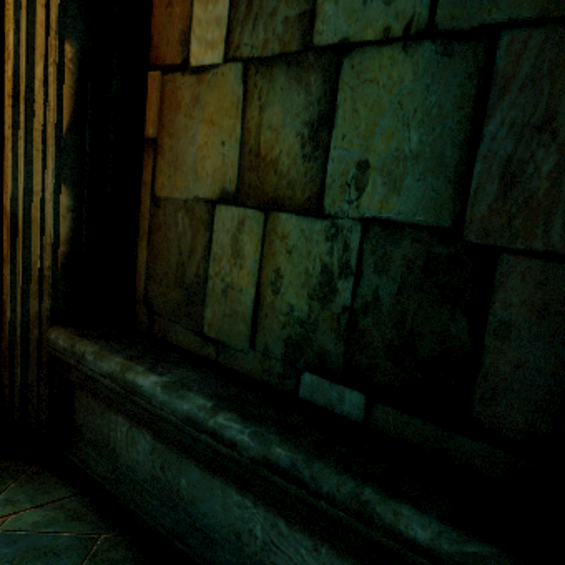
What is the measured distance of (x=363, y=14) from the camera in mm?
2346

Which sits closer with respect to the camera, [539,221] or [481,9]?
[539,221]

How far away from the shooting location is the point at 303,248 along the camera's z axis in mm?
2607

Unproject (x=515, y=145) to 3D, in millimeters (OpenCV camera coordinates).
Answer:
(839, -487, 1837)

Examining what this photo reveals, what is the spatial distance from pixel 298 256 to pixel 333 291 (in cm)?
28

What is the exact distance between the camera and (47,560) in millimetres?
2574

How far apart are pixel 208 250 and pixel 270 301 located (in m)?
0.58

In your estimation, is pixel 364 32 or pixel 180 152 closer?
pixel 364 32

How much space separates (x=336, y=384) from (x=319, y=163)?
1.03 m

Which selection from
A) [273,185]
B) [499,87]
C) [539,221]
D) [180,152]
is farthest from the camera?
[180,152]

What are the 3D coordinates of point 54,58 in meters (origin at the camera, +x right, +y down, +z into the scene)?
(-1.24, -1.24, 3.37)

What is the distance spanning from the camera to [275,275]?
275cm

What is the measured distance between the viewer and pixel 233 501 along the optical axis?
97.7 inches

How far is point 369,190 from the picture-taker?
7.59 ft

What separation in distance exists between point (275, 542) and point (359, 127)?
185cm

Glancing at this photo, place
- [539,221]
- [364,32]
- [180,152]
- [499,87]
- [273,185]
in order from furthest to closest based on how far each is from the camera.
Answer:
1. [180,152]
2. [273,185]
3. [364,32]
4. [499,87]
5. [539,221]

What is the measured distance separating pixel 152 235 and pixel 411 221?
1.95 metres

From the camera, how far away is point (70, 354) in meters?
3.31

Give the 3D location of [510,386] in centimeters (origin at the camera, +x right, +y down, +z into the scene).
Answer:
(85, 38, 183)

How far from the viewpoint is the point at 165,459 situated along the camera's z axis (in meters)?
2.89

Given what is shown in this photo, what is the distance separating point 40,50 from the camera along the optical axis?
338 cm

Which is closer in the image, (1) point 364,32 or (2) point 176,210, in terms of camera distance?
(1) point 364,32

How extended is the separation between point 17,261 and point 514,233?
2.93m
